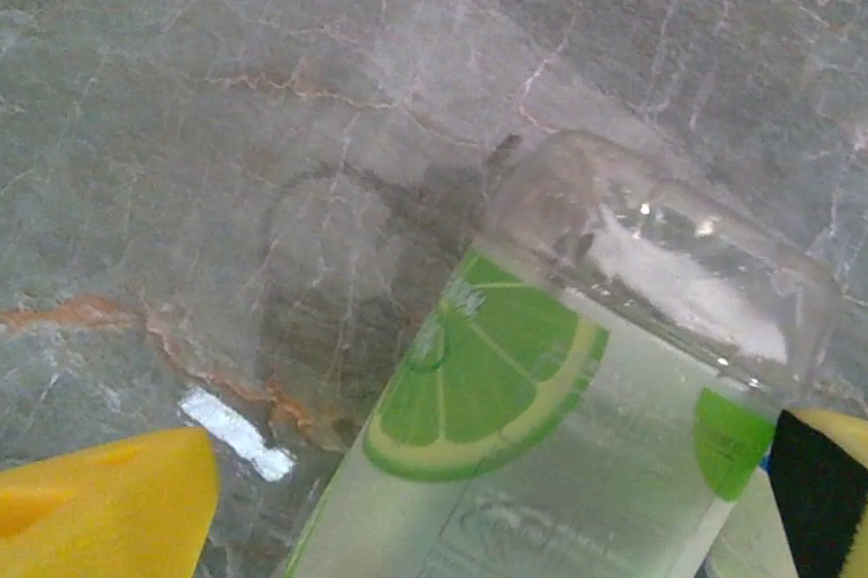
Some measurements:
(1) Along the viewing direction, how far away is the lime-slice label at pixel <570, 433> in inches? A rough figure will do. Digits only.
Solution: 4
(2) The lime-slice label at pixel <570, 433>, left of the hand or right of it?
Solution: right
